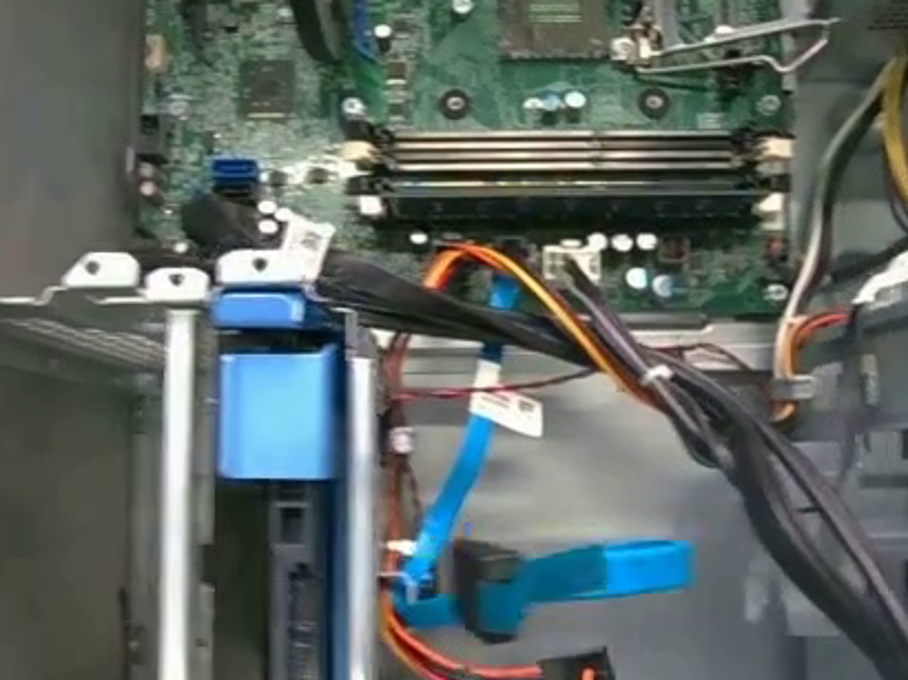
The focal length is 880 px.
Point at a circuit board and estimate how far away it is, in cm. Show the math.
Position in the image: (563, 49)
Edge pixels: (144, 68), (782, 85)
Apparent span = sqrt((782 - 144)^2 + (85 - 68)^2) = 638 px
True span: about 24.1 cm
Distance = focal length * true span / apparent span = 880 * 24.1 / 638 = 33.2 cm
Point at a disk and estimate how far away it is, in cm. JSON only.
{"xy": [302, 625], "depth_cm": 18.6}
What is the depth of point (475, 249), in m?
0.291
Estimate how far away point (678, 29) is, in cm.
33.0
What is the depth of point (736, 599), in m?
0.332
